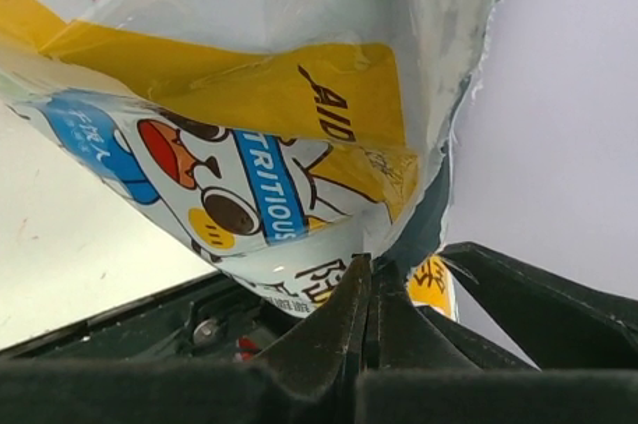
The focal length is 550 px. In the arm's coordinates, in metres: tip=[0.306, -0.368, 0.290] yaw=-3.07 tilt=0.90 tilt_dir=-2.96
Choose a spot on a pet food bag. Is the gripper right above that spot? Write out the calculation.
Pet food bag: pixel (245, 38)
Spot straight below the gripper: (147, 122)
Error right in the image ~ -0.007 m (measured in the arm's xy plane; from this camera angle, the point appears right of the landing spot)
Error up in the image ~ 0.064 m
Image right, in the arm's axes = (cos(yaw), sin(yaw)) = (cos(-3.07), sin(-3.07)) = (-0.997, -0.072)
Image up, in the arm's axes = (-sin(yaw), cos(yaw)) = (0.072, -0.997)
Move = error right * image right + error up * image up = -0.007 * (-0.997, -0.072) + 0.064 * (0.072, -0.997) = (0.012, -0.063) m
Goal = tip + move = (0.306, -0.368) + (0.012, -0.063) = (0.318, -0.431) m
Length of the move = sqrt(0.012**2 + (-0.063)**2) = 0.064 m
Lined up (within 0.02 m)? 0.064 >= 0.02, so no
